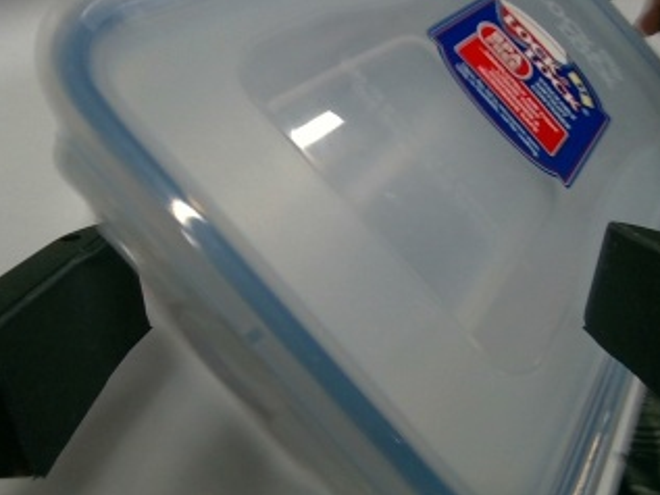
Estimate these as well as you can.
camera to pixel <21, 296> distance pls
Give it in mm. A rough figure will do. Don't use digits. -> sixty-two millimetres
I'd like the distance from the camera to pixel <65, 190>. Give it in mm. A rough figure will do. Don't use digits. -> one hundred twenty-nine millimetres
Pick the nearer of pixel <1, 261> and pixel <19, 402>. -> pixel <19, 402>
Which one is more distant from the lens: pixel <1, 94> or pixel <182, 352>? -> pixel <1, 94>
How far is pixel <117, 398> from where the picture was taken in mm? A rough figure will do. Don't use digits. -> one hundred fourteen millimetres
